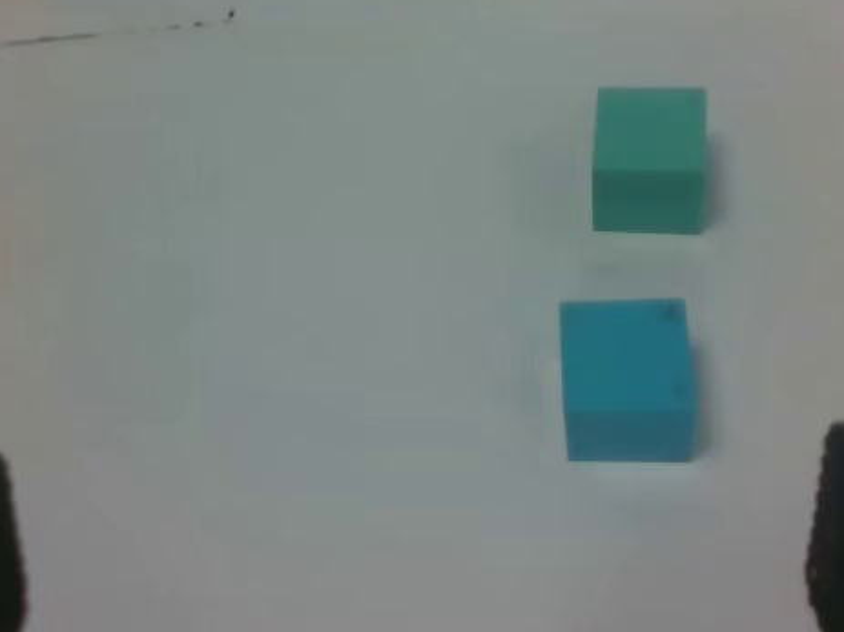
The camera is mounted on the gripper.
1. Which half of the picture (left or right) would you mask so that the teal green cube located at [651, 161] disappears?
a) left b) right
b
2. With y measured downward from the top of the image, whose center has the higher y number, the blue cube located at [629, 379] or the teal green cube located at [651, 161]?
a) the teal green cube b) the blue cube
b
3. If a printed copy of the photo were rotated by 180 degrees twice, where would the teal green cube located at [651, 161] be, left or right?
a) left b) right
b
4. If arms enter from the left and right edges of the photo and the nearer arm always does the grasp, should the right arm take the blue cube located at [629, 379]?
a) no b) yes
b
